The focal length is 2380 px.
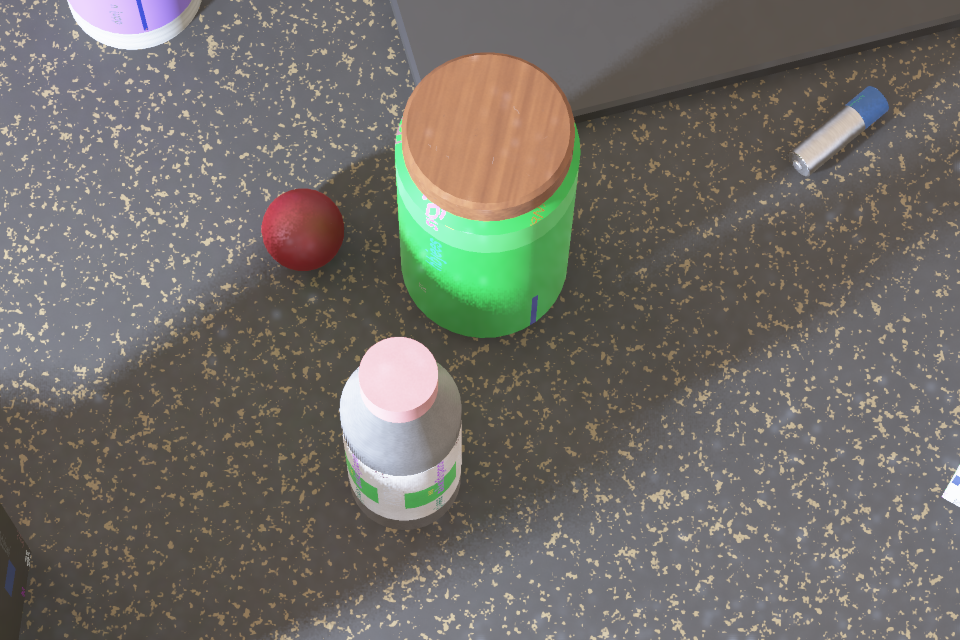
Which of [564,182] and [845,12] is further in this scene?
[845,12]

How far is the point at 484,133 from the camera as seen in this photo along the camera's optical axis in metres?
0.923

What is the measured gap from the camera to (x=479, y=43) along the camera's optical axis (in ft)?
3.549

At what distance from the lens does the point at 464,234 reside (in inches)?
36.69

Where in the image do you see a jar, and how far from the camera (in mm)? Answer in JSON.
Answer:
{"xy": [486, 193], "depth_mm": 914}

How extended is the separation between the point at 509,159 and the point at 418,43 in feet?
0.585

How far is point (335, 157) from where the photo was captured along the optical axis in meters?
1.074

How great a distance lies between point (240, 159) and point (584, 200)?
156mm

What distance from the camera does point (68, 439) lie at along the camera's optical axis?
1026mm

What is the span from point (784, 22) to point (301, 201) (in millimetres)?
239

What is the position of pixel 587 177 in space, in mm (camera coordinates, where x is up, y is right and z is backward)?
(64, 48, -1072)

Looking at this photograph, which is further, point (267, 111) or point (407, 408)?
point (267, 111)

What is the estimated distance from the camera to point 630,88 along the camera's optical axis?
1.074 metres

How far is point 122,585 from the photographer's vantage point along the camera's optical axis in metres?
1.003

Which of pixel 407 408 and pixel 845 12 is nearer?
pixel 407 408

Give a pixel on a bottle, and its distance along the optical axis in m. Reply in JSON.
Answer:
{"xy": [402, 435], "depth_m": 0.914}

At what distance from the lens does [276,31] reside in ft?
3.597

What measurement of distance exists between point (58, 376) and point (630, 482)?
25.2 centimetres

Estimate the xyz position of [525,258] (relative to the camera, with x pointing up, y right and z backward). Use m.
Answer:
(0.025, 0.018, -0.962)
